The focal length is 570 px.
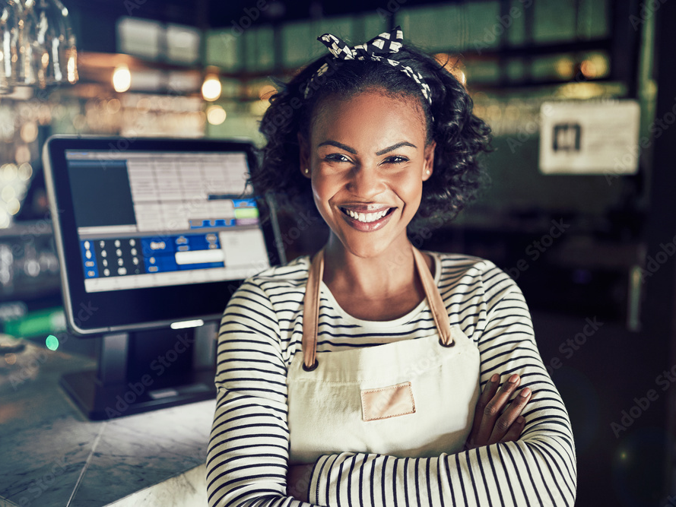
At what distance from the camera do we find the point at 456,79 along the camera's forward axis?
1160 mm

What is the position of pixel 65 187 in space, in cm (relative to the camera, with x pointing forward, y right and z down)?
(123, -58, -14)

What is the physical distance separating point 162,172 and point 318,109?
1.64 ft

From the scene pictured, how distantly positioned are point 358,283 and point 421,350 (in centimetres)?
18

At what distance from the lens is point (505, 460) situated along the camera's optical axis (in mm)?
854

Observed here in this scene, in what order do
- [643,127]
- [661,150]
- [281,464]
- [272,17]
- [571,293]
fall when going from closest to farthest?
[281,464]
[661,150]
[643,127]
[571,293]
[272,17]

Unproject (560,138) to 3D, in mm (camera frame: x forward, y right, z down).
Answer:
(3249, 1262, -652)

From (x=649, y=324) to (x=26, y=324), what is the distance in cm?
396

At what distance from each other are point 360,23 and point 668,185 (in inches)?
122

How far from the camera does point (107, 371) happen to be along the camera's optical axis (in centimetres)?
127

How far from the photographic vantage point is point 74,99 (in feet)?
18.9

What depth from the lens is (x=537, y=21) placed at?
13.0 feet

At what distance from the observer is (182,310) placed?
1315mm

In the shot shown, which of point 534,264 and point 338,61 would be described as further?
point 534,264

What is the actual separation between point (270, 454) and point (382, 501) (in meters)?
0.19

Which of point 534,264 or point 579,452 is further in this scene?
point 534,264

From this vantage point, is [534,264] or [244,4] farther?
[244,4]

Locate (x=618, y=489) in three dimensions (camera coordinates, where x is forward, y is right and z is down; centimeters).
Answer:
(244, 120, 101)

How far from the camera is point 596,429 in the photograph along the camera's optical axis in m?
2.48

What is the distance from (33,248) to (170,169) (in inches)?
143

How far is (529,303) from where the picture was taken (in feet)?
11.9

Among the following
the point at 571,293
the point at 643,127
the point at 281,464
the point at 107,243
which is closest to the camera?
the point at 281,464

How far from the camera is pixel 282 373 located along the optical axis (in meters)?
0.97
